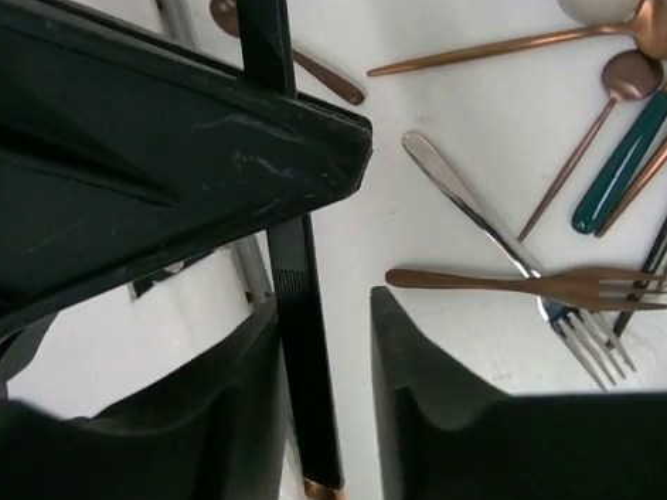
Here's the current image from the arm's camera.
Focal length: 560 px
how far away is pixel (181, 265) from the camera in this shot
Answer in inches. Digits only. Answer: 18.5
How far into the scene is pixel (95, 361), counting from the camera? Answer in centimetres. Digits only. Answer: 54.5
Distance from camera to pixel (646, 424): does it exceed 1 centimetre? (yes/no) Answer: yes
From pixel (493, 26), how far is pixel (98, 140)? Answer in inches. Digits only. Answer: 11.7
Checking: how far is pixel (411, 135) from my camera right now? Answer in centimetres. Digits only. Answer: 36.4
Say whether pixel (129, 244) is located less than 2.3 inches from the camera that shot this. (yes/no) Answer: no
